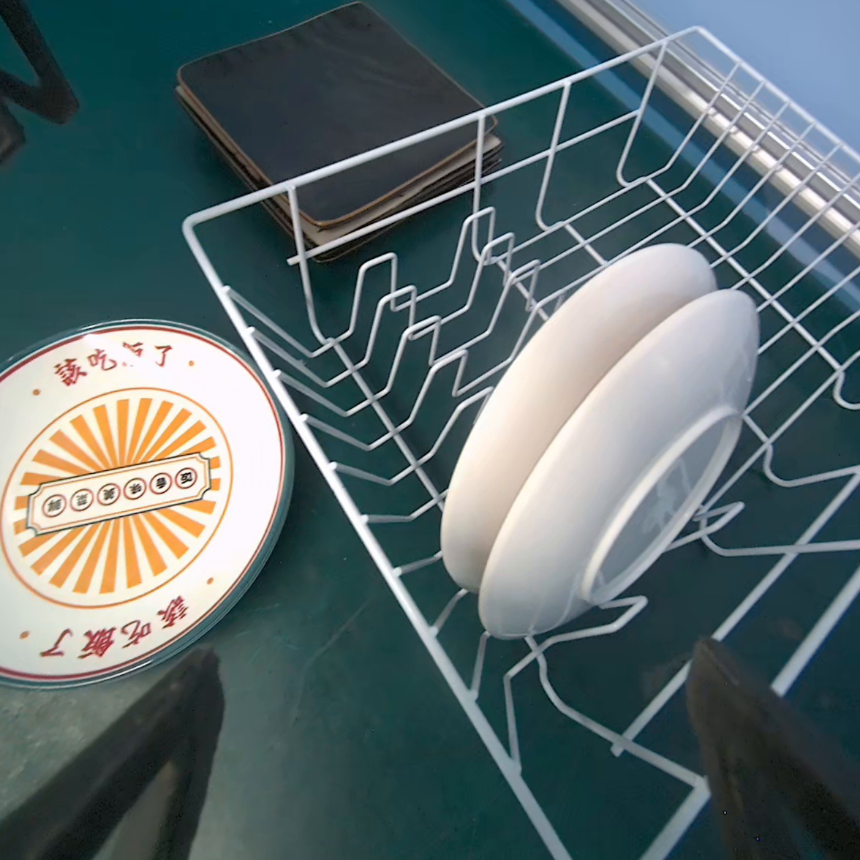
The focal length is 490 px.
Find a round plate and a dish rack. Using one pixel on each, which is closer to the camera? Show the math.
Round plate: at (101, 492), depth ≈ 30.3 cm
Dish rack: at (374, 392), depth ≈ 36.2 cm
Compare the depths: 30.3 < 36.2
Closer to the camera: round plate
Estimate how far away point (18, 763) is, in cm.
25.2
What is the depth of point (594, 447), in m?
0.188
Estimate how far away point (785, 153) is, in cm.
40.9
